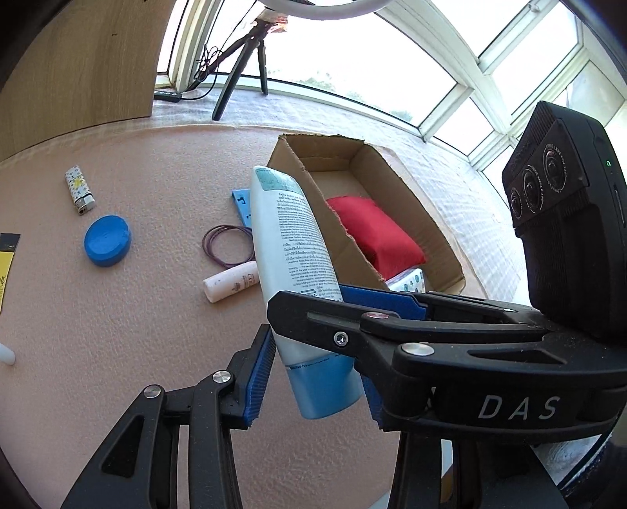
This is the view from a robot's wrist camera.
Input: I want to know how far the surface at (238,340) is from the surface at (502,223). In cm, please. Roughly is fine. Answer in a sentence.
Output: It comes to 125 cm.
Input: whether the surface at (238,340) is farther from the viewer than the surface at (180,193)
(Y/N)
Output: N
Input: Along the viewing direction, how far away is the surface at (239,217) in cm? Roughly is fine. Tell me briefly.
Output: Roughly 24 cm.
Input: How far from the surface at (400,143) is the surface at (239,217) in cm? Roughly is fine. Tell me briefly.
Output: About 62 cm.
